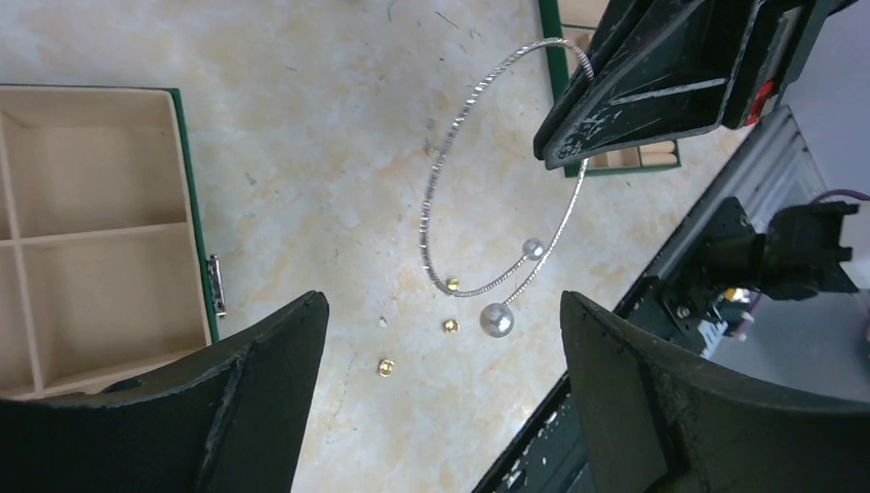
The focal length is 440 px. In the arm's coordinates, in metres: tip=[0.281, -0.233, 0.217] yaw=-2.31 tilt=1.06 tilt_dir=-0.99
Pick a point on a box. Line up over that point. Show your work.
Box: at (110, 307)
Spot straight below the gripper: (330, 305)
Offset right in the picture ≈ -0.137 m
Offset up in the picture ≈ -0.003 m
Picture right, in the arm's axes = (cos(yaw), sin(yaw)) = (cos(-2.31), sin(-2.31)) = (-0.674, -0.739)
Picture up, in the arm's axes = (-sin(yaw), cos(yaw)) = (0.739, -0.674)
Move = offset right · picture right + offset up · picture up = -0.137 · (-0.674, -0.739) + (-0.003) · (0.739, -0.674) = (0.090, 0.103) m
Goal = tip + move = (0.281, -0.233) + (0.090, 0.103) = (0.371, -0.130) m
Length of the move = √(0.090² + 0.103²) = 0.137 m
Lined up before moving (within 0.02 m)? 0.137 ≥ 0.02, so no
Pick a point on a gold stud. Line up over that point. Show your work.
Gold stud: at (385, 369)
Spot straight below the gripper: (330, 305)
Offset right in the picture ≈ 0.045 m
Offset up in the picture ≈ -0.050 m
Picture right, in the arm's axes = (cos(yaw), sin(yaw)) = (cos(-2.31), sin(-2.31)) = (-0.674, -0.739)
Picture up, in the arm's axes = (-sin(yaw), cos(yaw)) = (0.739, -0.674)
Move = offset right · picture right + offset up · picture up = 0.045 · (-0.674, -0.739) + (-0.050) · (0.739, -0.674) = (-0.067, 0.000) m
Goal = tip + move = (0.281, -0.233) + (-0.067, 0.000) = (0.214, -0.233) m
Length of the move = √((-0.067)² + 0.000²) = 0.067 m
Lined up before moving (within 0.02 m)? 0.067 ≥ 0.02, so no
